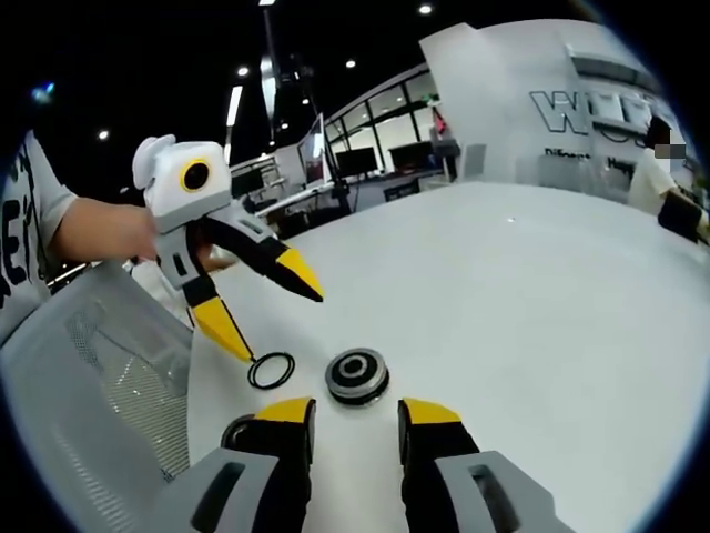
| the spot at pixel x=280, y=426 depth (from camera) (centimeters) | 7 |
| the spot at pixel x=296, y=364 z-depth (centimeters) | 19 |
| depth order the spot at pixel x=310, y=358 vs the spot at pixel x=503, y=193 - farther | spot at pixel x=503, y=193 |
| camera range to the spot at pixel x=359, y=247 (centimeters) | 43 |
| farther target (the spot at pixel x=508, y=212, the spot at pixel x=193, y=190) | spot at pixel x=508, y=212 |
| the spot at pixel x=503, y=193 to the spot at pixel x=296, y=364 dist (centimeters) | 79 |
